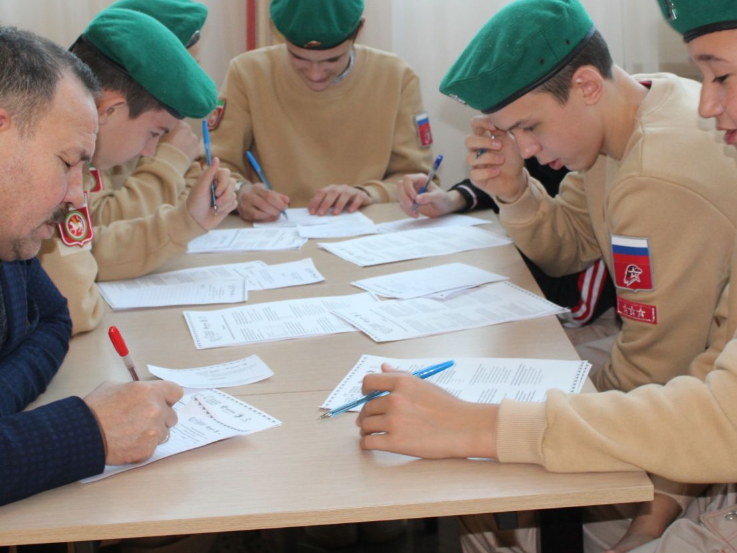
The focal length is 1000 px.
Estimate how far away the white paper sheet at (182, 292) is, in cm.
196.3
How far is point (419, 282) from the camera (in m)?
1.940
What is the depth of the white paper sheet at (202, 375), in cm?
151.3
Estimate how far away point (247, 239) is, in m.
2.398
